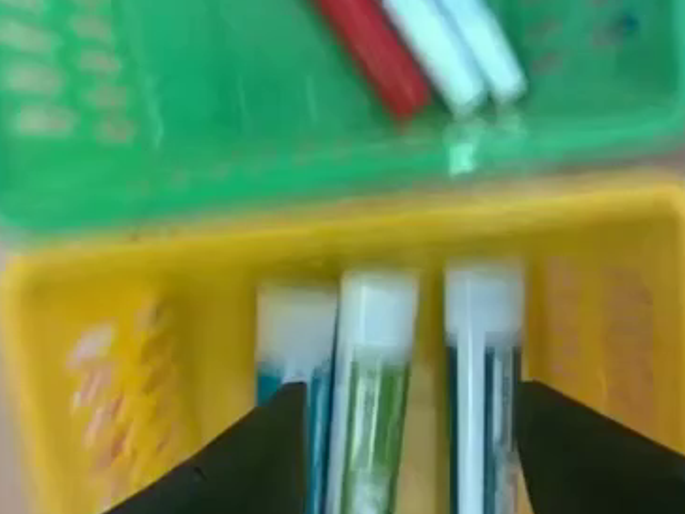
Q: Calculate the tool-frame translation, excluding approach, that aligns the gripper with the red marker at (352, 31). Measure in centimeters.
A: The gripper should go 1.1 centimeters left and 6.3 centimeters up.
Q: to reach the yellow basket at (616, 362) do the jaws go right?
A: yes
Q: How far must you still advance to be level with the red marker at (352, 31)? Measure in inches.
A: The red marker at (352, 31): 1.9 inches.
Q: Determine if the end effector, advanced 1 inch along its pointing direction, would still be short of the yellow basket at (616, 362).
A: no
